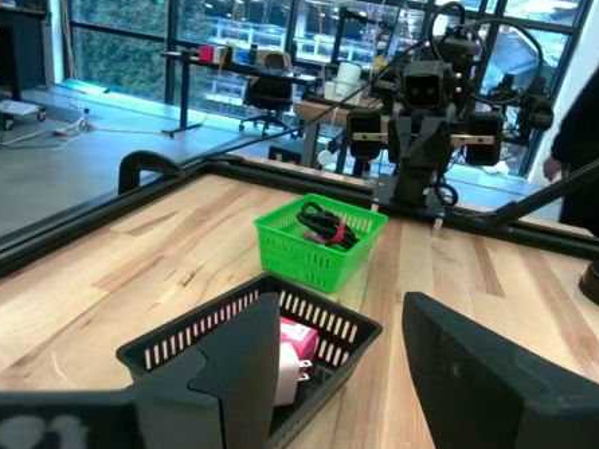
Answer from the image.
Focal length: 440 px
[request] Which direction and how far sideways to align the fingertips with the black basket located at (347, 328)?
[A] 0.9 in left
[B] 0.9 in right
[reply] [B]
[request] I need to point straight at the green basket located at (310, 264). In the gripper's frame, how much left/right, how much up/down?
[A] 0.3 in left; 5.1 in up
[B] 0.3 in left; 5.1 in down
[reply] [B]
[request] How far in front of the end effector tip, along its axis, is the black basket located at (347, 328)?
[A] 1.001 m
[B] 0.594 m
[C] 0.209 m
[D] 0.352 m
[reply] [C]
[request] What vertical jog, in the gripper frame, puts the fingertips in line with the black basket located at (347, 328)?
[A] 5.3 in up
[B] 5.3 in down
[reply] [B]
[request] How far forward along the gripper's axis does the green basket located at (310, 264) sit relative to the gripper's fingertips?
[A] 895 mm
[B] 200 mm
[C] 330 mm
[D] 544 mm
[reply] [C]
